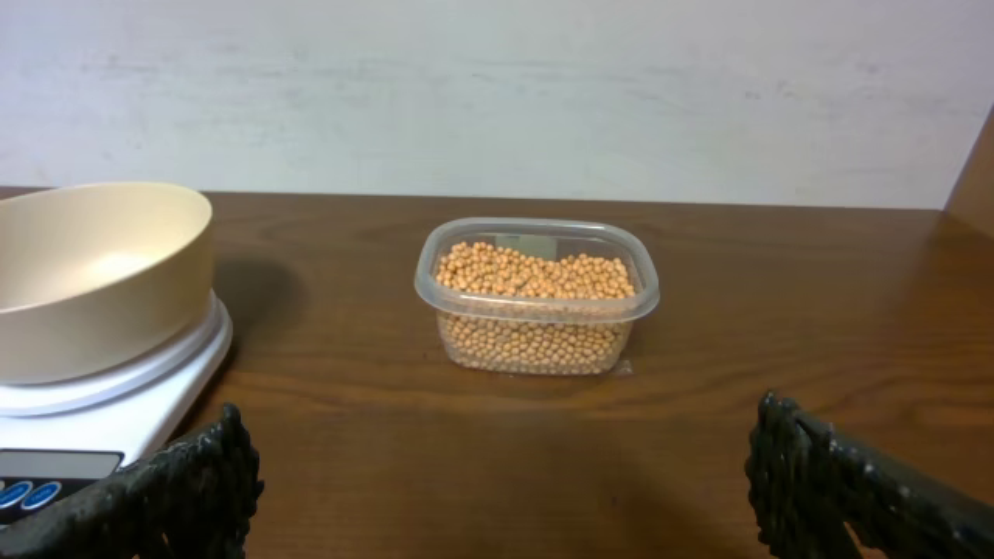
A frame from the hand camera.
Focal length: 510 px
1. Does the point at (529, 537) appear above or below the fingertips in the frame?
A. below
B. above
A
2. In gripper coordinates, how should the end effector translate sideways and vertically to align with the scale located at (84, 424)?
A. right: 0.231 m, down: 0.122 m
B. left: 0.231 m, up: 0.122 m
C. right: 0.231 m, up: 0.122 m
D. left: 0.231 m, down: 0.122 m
D
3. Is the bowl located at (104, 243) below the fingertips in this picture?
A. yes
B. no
B
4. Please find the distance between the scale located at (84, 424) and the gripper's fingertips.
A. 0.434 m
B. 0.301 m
B
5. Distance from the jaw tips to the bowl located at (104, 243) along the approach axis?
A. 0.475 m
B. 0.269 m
B
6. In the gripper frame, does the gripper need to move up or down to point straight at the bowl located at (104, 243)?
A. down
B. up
A
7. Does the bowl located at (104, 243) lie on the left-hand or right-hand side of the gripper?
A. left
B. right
A
